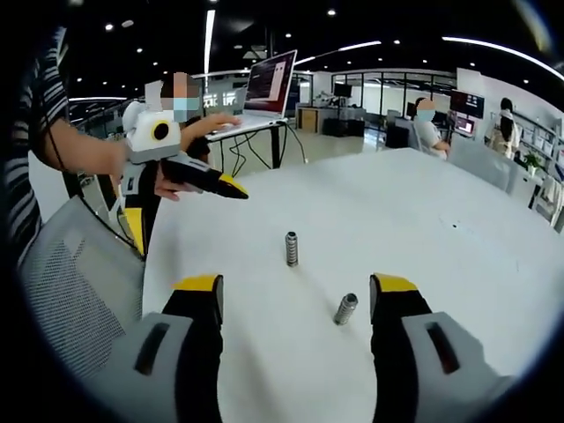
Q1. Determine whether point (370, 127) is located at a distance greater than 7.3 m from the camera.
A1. nope

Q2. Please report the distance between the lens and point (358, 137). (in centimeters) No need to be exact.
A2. 461 cm

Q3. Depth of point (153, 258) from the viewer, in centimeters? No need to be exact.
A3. 26 cm

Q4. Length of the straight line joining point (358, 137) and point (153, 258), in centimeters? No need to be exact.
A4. 519 cm

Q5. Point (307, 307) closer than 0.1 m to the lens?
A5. nope

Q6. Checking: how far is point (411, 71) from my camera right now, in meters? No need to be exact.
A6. 3.38 m

